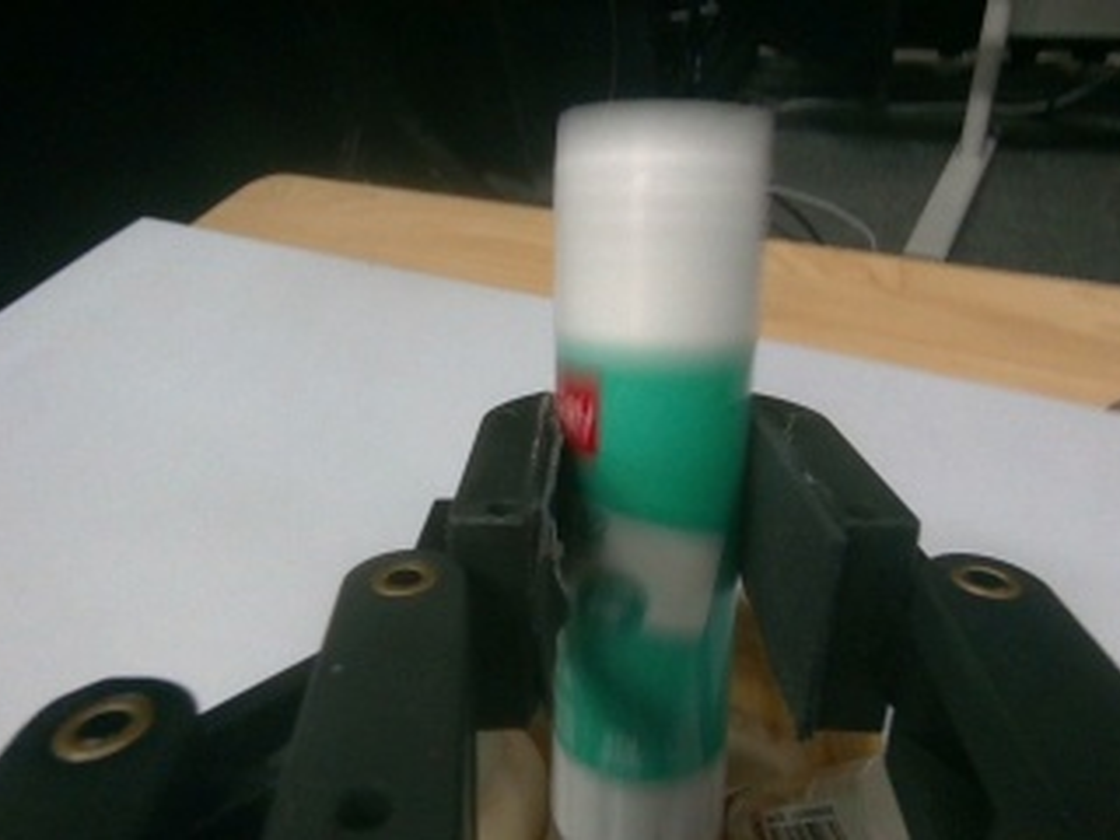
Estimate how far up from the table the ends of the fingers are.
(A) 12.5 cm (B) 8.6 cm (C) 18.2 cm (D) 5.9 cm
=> A
